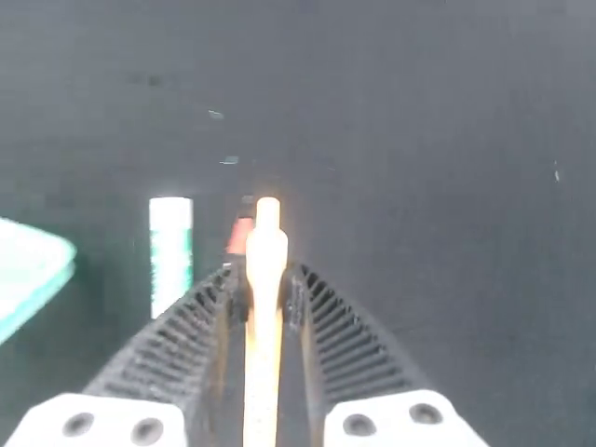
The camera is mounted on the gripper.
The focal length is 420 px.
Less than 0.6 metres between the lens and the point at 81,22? Yes.
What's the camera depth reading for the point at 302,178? 0.311 metres.
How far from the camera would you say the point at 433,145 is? 0.321 metres.
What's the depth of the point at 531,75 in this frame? 0.332 metres.
